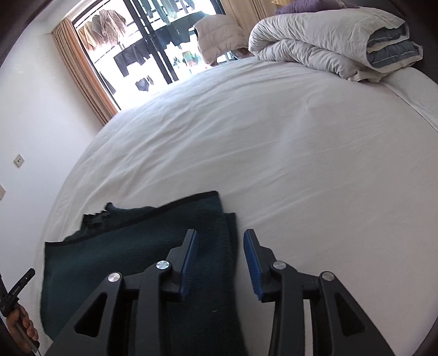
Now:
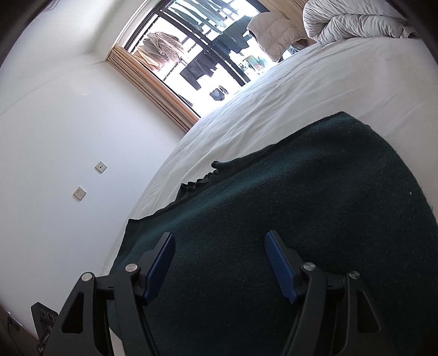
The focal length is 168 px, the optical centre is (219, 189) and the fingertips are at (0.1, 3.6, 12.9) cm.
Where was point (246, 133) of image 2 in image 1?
[139, 169]
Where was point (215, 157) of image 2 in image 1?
[110, 190]
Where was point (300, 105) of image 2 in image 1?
[188, 156]
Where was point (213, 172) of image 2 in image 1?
[106, 215]
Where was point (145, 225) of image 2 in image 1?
[58, 252]
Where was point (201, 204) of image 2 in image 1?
[96, 250]
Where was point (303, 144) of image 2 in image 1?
[169, 221]
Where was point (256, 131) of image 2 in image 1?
[147, 171]
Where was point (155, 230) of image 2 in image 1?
[67, 261]
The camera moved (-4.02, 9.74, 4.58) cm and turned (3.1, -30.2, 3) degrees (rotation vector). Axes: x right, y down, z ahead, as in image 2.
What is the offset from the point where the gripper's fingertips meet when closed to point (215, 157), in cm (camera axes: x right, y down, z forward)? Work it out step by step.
Match in image 1: (110, 190)
Lens distortion: large, but it mostly cancels out here
Without the rotation = (110, 190) rotated by (-3.1, 30.2, -3) degrees = (211, 201)
Parallax in y = 201 − 157 = 44 px
Pixels from centre = 201 − 189 = 12 px
Depth = (focal length × move down − pixels from centre × move ahead) / parallax = (168 × 9.74 − 12 × 4.58) / 44 = (1636.32 − 54.96) / 44 = 1581.36 / 44 = 35.9 cm
Right of the camera ≈ -0.9 cm
Down from the camera ≈ -7.0 cm
From the fingertips = (right, down, depth) − fingertips = (-0.9, -7.0, 35.9) − (0.1, 3.6, 12.9) = (-1.0, -10.6, 23.0) cm
Between the fingers? no
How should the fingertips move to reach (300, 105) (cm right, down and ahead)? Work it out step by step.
Match in image 1: (188, 156)
Lens distortion: too large to triangulate
Estimated depth ≈ 24.2 cm
Right of the camera ≈ 14.1 cm
Down from the camera ≈ -14.6 cm
From the fingertips = (right, down, depth) − fingertips = (14.1, -14.6, 24.2) − (0.1, 3.6, 12.9) = (14.0, -18.2, 11.3) cm
Between the fingers? no
